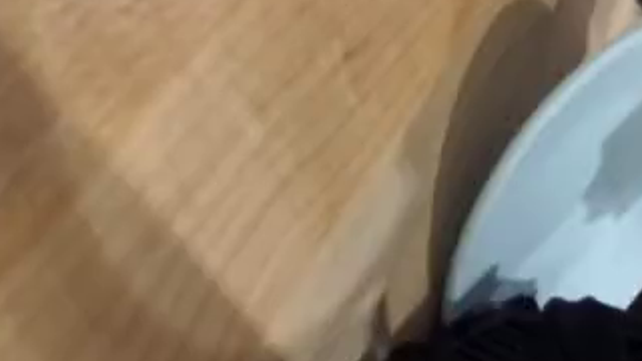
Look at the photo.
Prompt: Which is at less depth: the point at 291,101 or the point at 602,269? Return JSON.
Response: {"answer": "point at 291,101"}

Prompt: how far past the point at 177,297 is the point at 488,289, depth-wise
[cm] Return JSON.
Response: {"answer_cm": 7.3}

Prompt: Checking: how far is the point at 95,95 from my camera right now? [cm] Return JSON.
Response: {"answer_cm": 8.6}

